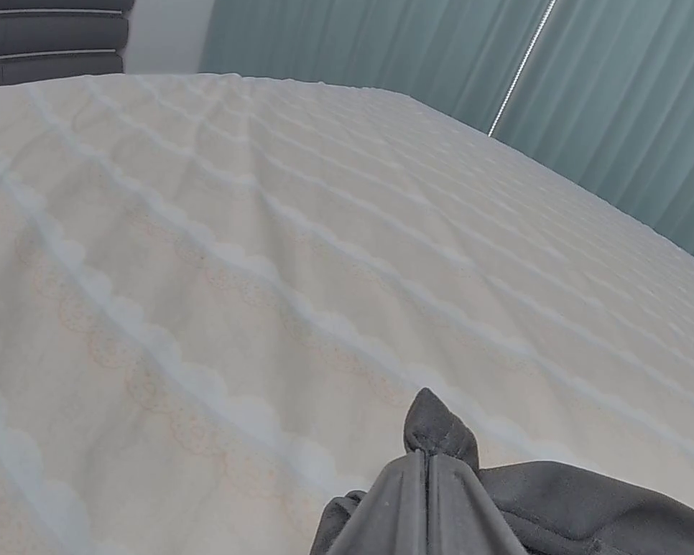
Looking at this photo, is the point at (x=422, y=123) farther from the camera than the point at (x=503, y=401)? Yes.
Compare the point at (x=284, y=82) with the point at (x=361, y=132): which one is closer to the camera? The point at (x=361, y=132).
distance camera the point at (x=346, y=211)
Use cm. A rough figure will do. ~33 cm.
